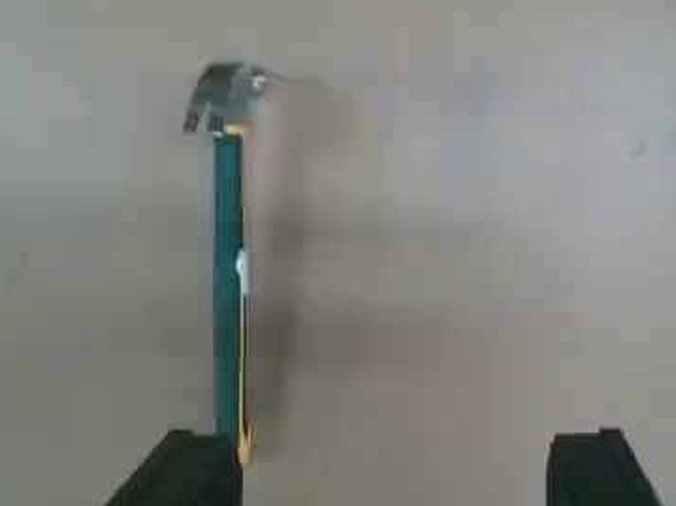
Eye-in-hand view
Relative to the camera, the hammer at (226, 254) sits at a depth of 50 cm.
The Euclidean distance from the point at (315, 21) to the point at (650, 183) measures 27 cm.
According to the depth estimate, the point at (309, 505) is 56 cm from the camera.
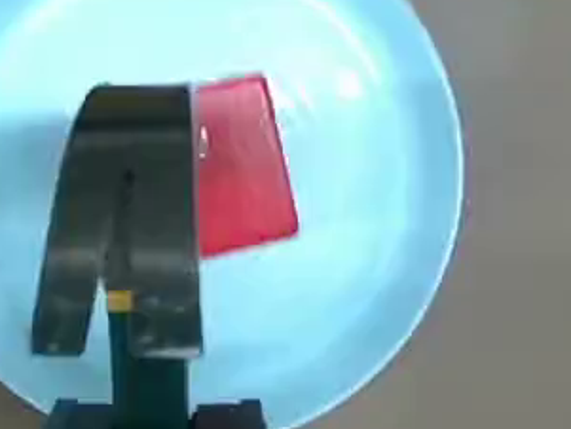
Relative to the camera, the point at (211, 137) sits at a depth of 22 cm.
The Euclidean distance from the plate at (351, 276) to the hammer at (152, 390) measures 16 cm.
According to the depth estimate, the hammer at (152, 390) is 12 cm from the camera.
